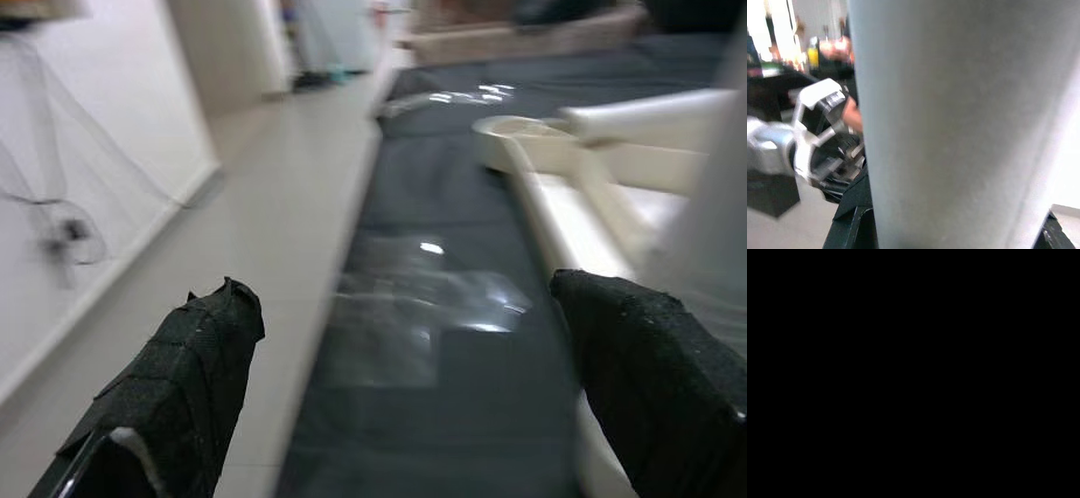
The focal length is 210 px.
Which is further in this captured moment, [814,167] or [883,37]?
[814,167]

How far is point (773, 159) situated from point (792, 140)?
4.2 cm

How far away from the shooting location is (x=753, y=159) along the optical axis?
24.5 centimetres

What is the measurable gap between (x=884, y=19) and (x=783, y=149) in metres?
0.223

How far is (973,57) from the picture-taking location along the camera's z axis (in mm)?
43

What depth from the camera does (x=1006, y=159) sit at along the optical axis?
0.049 m

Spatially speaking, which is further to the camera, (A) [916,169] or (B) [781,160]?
(B) [781,160]

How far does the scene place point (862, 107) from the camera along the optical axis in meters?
0.058

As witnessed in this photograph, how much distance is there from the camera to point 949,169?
2.05 inches

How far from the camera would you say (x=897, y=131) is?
0.053 m

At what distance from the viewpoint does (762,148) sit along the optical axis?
228mm

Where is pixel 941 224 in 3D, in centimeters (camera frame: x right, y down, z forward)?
(0.7, 2.7, 5.8)

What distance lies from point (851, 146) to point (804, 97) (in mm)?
67

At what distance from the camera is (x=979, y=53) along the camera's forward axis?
0.043 m

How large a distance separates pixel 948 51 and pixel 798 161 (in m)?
0.225

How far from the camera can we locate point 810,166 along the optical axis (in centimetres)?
22.2

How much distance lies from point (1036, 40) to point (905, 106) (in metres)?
0.030

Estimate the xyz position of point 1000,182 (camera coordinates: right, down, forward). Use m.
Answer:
(0.021, 0.014, 0.052)

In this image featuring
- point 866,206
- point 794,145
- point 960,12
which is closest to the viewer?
point 960,12

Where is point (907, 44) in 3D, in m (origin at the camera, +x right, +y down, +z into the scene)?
(-0.002, -0.017, 0.046)

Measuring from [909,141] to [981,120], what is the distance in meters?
0.018

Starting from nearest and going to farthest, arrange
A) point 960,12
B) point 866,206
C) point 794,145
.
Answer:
point 960,12 < point 866,206 < point 794,145
